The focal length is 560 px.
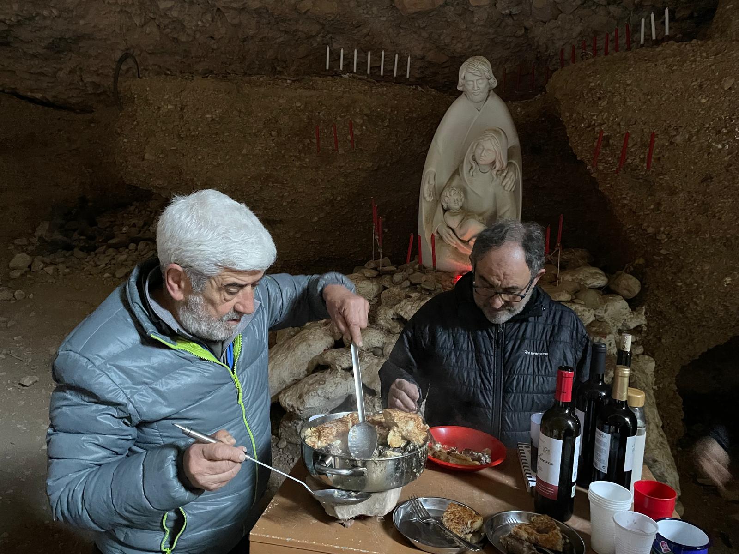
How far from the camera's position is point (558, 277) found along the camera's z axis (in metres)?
4.20

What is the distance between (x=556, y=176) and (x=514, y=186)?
4.52 ft

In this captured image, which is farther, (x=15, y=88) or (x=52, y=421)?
(x=15, y=88)

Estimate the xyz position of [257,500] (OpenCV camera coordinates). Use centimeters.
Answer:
(-37, 74, 185)

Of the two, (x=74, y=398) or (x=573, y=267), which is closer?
(x=74, y=398)

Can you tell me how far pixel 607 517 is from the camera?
129cm

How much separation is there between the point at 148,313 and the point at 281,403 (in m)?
2.42

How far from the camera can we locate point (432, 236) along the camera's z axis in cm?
425

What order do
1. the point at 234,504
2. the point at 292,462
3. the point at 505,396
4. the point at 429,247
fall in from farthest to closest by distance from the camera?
the point at 429,247 → the point at 292,462 → the point at 505,396 → the point at 234,504

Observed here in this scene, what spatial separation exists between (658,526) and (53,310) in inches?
230

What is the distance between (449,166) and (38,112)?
17.3 ft

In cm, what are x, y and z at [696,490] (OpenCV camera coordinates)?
(238, 156, 405)

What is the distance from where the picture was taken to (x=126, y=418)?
1.43 m

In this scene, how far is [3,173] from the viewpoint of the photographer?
6648 millimetres

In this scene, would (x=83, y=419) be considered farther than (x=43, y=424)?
No

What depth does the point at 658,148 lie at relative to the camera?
3709mm

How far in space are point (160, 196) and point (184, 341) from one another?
6.33 m

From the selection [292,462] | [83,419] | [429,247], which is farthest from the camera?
[429,247]

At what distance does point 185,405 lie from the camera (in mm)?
1543

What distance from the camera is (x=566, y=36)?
17.3 ft

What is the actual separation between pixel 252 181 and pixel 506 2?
2983 millimetres

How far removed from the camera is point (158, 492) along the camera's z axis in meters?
1.31

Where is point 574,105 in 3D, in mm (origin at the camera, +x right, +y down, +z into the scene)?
(1501, -1255, 4059)
